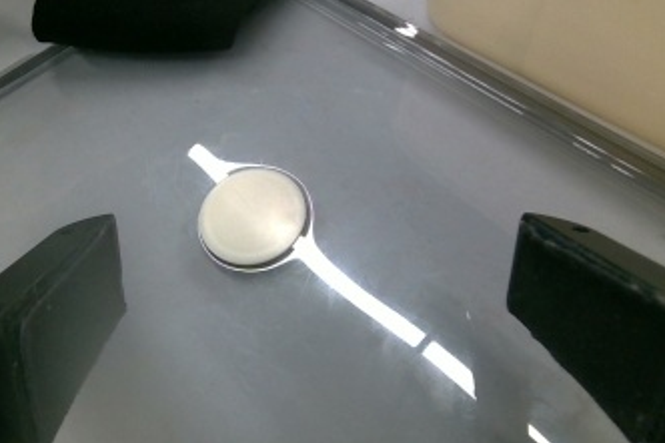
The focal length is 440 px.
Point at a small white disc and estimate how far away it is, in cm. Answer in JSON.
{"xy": [253, 211], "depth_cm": 14.2}
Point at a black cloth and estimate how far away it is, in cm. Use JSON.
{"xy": [153, 9], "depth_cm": 19.9}
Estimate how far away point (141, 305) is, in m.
0.138
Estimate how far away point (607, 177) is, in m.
0.132
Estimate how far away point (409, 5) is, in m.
0.190
